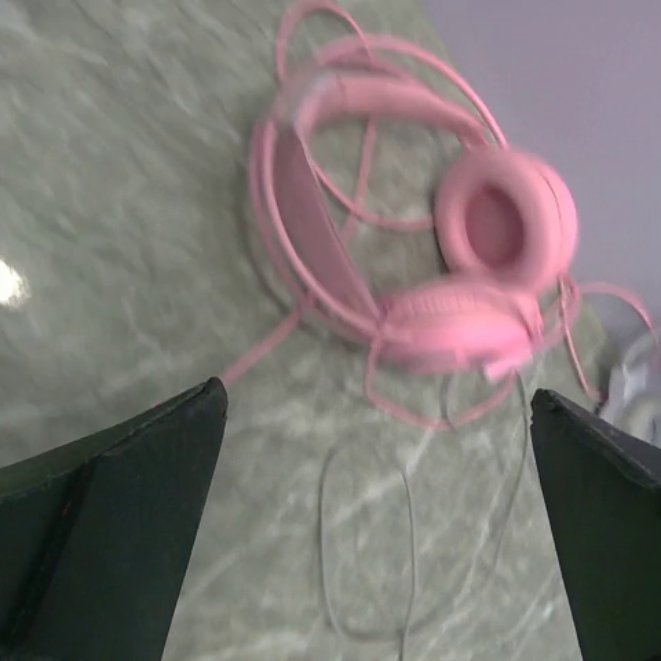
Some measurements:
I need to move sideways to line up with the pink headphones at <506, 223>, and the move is 7.4 cm right.
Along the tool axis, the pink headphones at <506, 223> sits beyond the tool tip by 20.5 cm.
